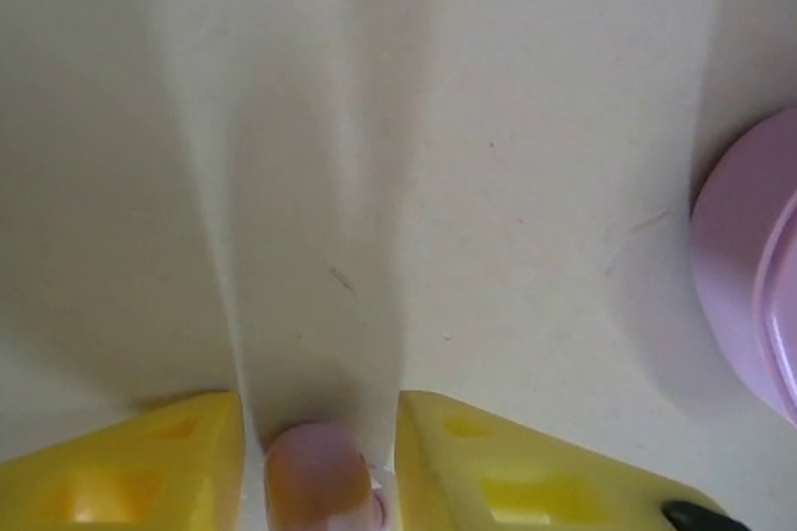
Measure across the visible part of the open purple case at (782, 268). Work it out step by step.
Actual size ≈ 4.8 cm
Opposite edges: (782, 111), (782, 415)
Apparent size = 415 − 111 = 304 px
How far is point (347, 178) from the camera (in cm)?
8.6
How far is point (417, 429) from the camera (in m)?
0.078
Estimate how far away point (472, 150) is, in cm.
9.1
